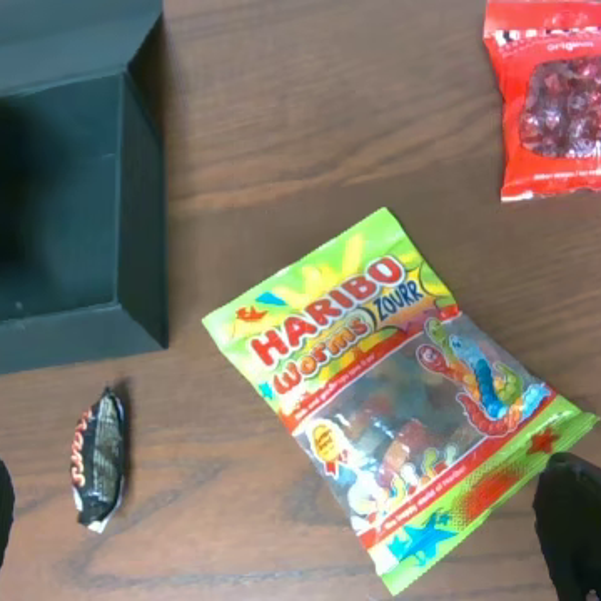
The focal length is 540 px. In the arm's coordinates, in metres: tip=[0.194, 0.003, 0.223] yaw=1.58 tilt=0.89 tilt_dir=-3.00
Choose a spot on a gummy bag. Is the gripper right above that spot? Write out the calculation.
Gummy bag: pixel (426, 424)
Spot straight below the gripper: (338, 539)
Error right in the picture: about 0.051 m
Error up in the picture: about 0.057 m
Picture right, in the arm's axes = (cos(yaw), sin(yaw)) = (cos(1.58), sin(1.58)) = (-0.009, 1.000)
Picture up, in the arm's axes = (-sin(yaw), cos(yaw)) = (-1.000, -0.009)
Move = error right * picture right + error up * picture up = 0.051 * (-0.009, 1.000) + 0.057 * (-1.000, -0.009) = (-0.057, 0.050) m
New position = tip + move = (0.194, 0.003) + (-0.057, 0.050) = (0.137, 0.053) m
Length of the move = sqrt((-0.057)^2 + 0.050^2) = 0.076 m
Lined up (within 0.02 m)? 0.076 >= 0.02, so no
